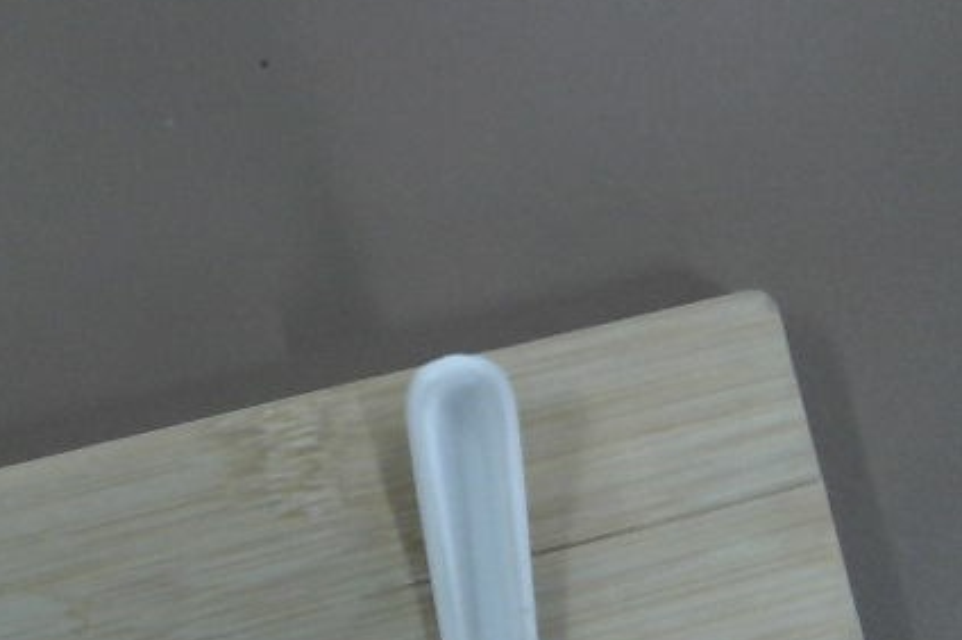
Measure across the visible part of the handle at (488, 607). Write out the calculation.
Real size ≈ 1.5 cm
Opposite edges: (437, 614), (533, 602)
Size in the image = √((533 - 437)² + (614 - 602)²) = 97 px
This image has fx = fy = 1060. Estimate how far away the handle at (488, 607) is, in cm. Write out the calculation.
Distance from the camera = focal length · real size / size in the image = 1060 · 1.5 / 97 = 16.4 cm
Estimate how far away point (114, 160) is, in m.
0.186
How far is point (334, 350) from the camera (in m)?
0.187
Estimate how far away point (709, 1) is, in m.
0.197
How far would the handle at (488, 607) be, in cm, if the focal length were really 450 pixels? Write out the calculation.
Distance from the camera = focal length · real size / size in the image = 450 · 1.5 / 97 = 7.0 cm
